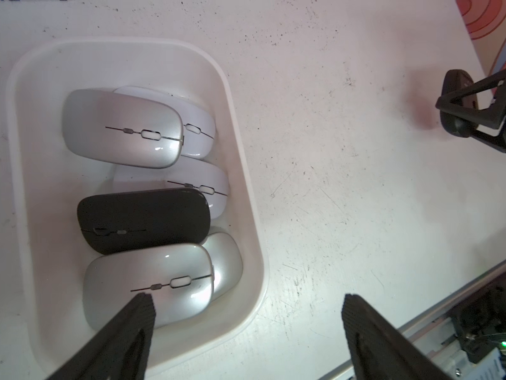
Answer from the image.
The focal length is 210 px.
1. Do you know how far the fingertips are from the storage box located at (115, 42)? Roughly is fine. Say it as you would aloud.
twenty-two centimetres
